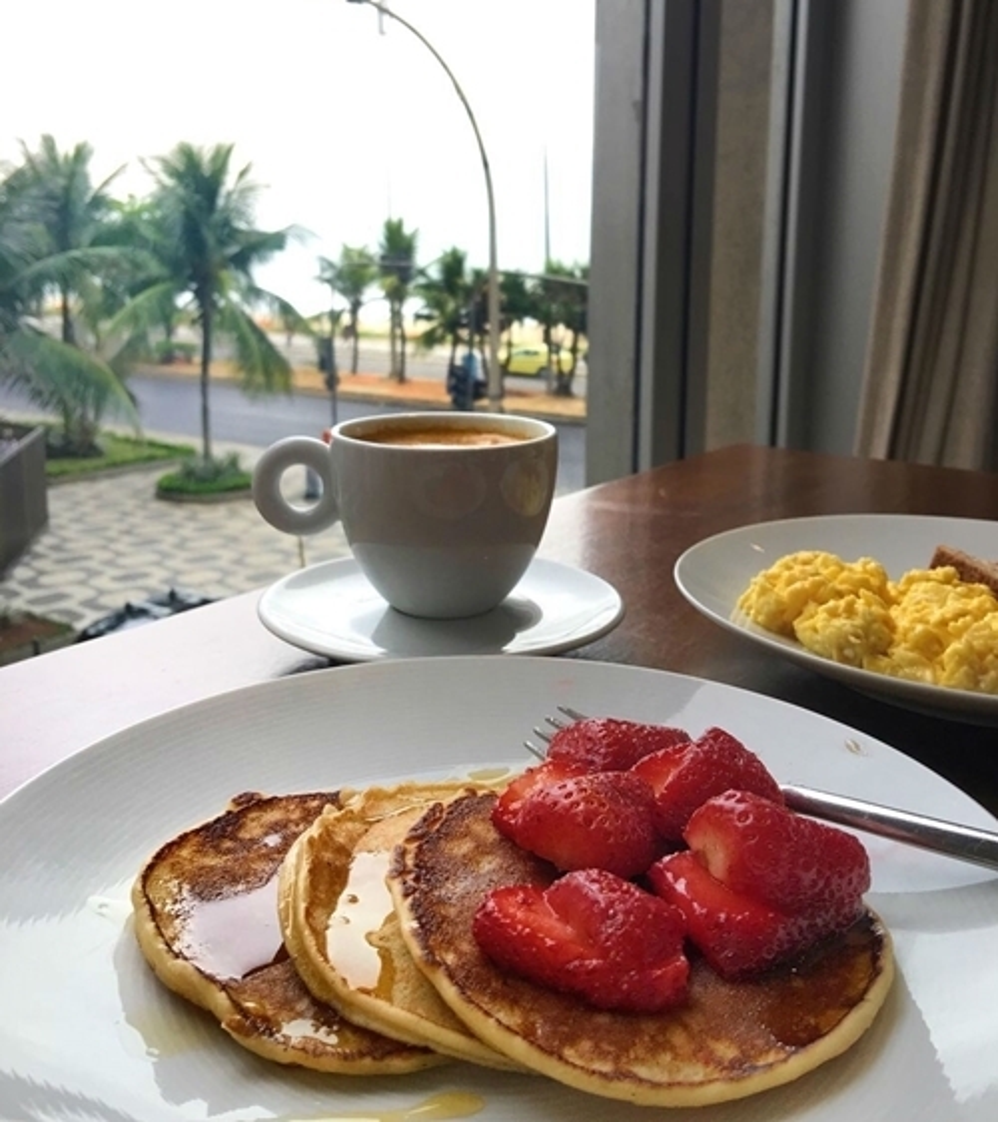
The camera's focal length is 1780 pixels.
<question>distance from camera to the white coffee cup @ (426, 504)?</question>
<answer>59.7 centimeters</answer>
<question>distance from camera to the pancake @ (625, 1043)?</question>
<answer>38.6 centimeters</answer>
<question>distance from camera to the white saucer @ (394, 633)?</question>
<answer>59.4 centimeters</answer>
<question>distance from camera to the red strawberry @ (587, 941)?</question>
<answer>39.9 centimeters</answer>
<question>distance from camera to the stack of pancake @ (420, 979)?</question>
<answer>40.8 centimeters</answer>
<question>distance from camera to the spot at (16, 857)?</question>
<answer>41.7 centimeters</answer>
